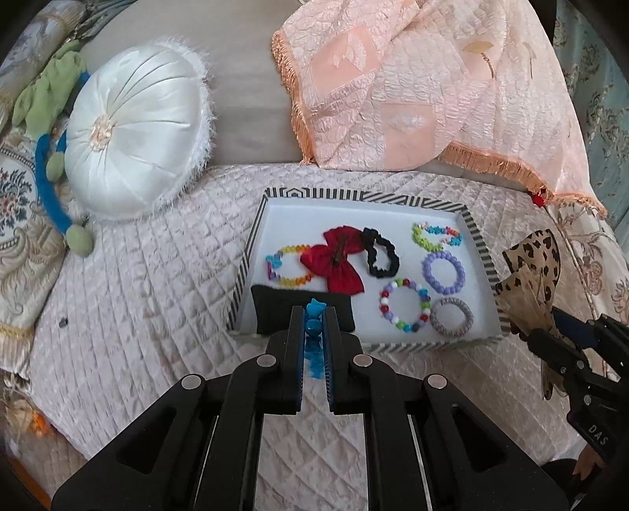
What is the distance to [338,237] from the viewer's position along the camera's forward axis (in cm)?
32.2

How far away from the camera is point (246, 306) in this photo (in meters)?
0.273

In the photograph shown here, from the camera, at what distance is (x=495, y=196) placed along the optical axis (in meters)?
0.421

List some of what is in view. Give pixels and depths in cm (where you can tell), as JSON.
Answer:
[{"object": "black scrunchie", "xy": [379, 251], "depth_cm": 32.2}, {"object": "striped tray", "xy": [477, 236], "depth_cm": 30.5}, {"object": "red bow", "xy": [336, 259], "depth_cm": 28.7}, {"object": "quilted cream cushion", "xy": [157, 298], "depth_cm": 28.3}, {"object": "blue bead bracelet", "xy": [313, 310]}, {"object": "round white satin pillow", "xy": [133, 134], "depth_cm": 29.0}]

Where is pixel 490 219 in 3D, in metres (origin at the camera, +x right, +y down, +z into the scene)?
(0.349, -0.075, 0.374)

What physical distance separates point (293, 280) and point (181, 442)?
255 mm

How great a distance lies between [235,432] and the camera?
0.158 ft

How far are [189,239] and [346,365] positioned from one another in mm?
345

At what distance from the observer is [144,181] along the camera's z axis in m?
0.329

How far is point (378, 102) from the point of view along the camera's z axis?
14.54 inches

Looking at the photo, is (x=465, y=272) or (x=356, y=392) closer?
(x=356, y=392)

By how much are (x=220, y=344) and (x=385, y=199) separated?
1.005ft

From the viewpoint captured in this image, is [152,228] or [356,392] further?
[152,228]

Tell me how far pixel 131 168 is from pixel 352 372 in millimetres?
444

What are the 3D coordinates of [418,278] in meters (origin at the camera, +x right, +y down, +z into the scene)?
(0.142, 0.027, 0.297)

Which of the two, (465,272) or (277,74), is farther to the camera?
(277,74)

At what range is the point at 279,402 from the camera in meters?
0.066

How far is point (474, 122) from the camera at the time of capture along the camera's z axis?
0.338 m
